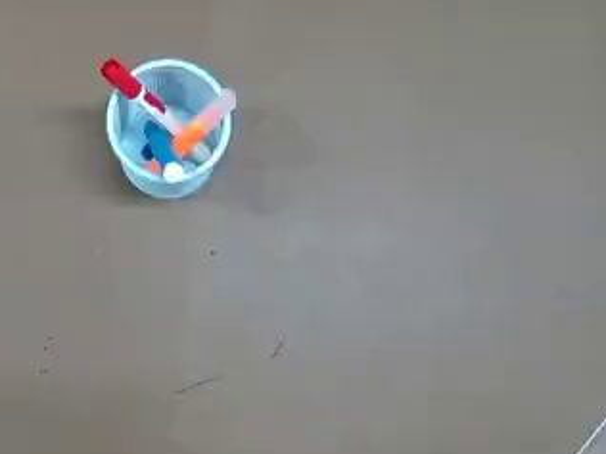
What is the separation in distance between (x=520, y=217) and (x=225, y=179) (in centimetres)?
26.1

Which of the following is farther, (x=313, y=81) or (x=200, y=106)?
(x=313, y=81)

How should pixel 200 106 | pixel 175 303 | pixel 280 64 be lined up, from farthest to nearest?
pixel 280 64 → pixel 175 303 → pixel 200 106

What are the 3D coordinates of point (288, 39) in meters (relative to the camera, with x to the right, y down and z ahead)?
(-0.015, -0.162, 0.667)

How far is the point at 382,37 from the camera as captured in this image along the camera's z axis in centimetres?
68.0

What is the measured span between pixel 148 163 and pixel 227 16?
0.162 meters

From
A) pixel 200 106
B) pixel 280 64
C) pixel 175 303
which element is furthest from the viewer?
pixel 280 64

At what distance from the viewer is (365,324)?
0.646 m

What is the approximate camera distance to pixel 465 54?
0.689m

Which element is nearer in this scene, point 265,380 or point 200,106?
point 200,106

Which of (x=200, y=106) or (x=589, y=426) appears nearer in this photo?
(x=200, y=106)

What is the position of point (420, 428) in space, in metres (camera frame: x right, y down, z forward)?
(0.101, 0.174, 0.642)

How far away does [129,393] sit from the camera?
607mm

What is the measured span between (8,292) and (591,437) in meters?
0.520

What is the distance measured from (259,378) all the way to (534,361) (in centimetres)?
24.0

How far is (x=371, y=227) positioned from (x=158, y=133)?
0.664ft

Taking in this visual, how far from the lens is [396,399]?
0.642 m

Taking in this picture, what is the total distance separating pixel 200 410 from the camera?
0.614 metres

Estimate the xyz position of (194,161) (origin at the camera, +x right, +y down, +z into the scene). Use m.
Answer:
(-0.087, -0.051, 0.593)

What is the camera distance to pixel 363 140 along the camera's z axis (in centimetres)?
66.6

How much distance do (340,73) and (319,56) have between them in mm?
24

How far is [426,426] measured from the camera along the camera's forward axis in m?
0.643

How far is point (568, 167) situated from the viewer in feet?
2.267
